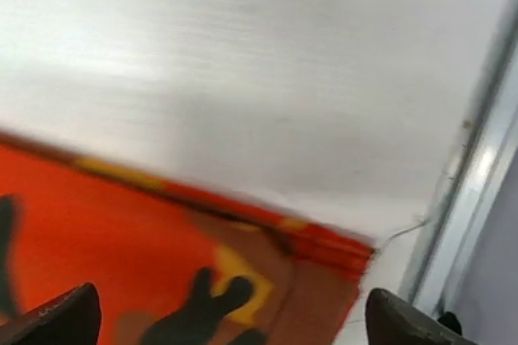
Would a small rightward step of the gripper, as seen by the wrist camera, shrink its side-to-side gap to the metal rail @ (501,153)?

yes

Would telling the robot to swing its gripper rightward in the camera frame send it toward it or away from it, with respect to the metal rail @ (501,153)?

toward it

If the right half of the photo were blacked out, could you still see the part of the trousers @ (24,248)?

yes

